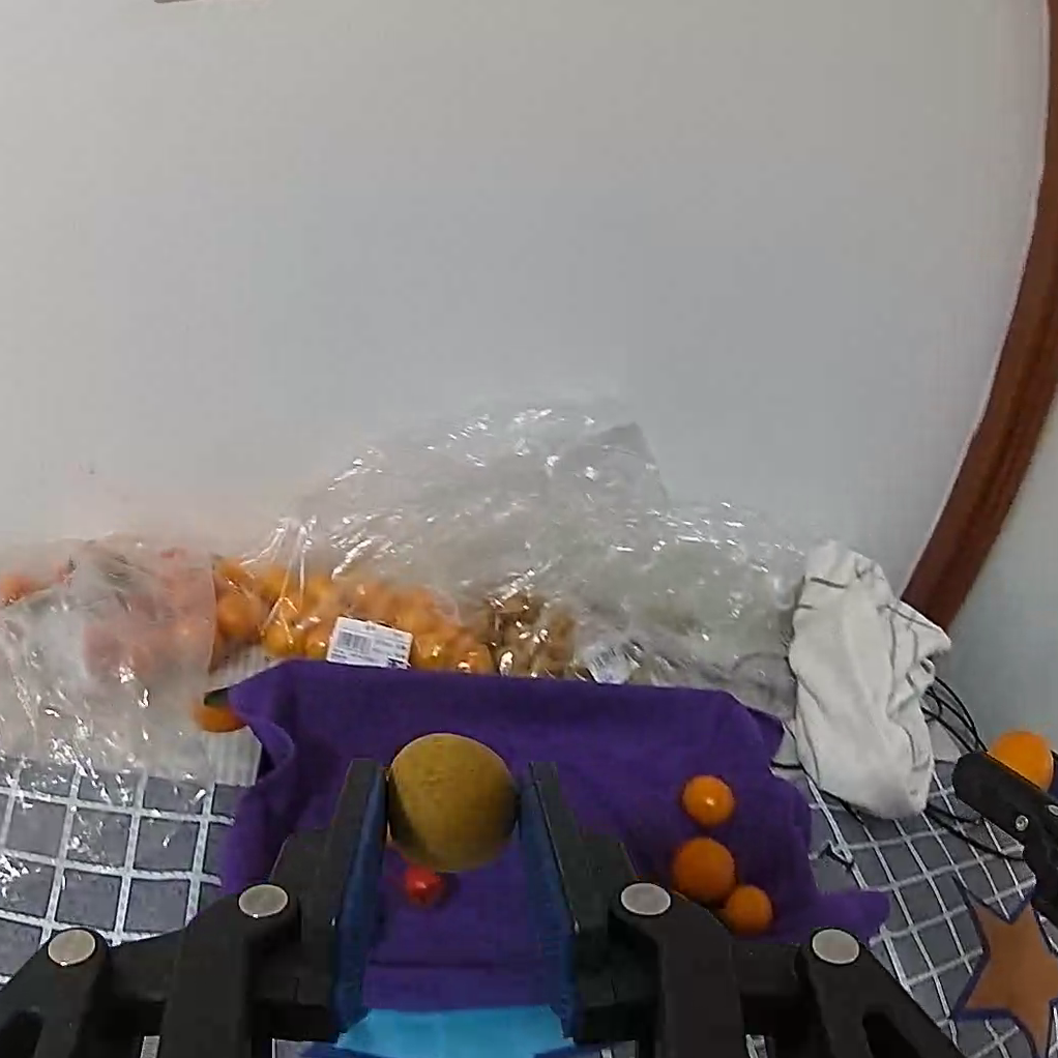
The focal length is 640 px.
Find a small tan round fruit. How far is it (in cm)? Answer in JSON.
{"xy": [451, 802], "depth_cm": 11.2}
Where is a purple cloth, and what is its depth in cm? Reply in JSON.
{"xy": [624, 746], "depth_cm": 43.3}
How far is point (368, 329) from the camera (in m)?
0.423
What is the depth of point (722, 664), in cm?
50.9
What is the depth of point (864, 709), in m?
0.405
